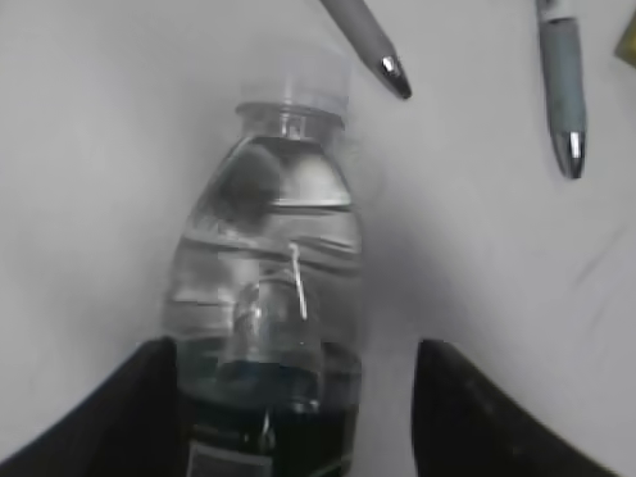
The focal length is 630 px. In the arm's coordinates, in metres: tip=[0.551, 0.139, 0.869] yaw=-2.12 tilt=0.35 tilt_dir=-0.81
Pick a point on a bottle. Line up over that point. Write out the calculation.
Bottle: pixel (263, 316)
Spot straight below the gripper: (277, 354)
Gap right in the picture: about -0.004 m
Gap up in the picture: about 0.009 m
Picture right, in the arm's axes = (cos(yaw), sin(yaw)) = (cos(-2.12), sin(-2.12)) = (-0.522, -0.853)
Picture up, in the arm's axes = (-sin(yaw), cos(yaw)) = (0.853, -0.522)
Move = gap right * picture right + gap up * picture up = -0.004 * (-0.522, -0.853) + 0.009 * (0.853, -0.522) = (0.010, -0.001) m
Goal = tip + move = (0.551, 0.139) + (0.010, -0.001) = (0.561, 0.138) m
Distance to move = sqrt(0.010^2 + (-0.001)^2) = 0.010 m
Lined up already (within 0.02 m)? 0.010 < 0.02, so yes
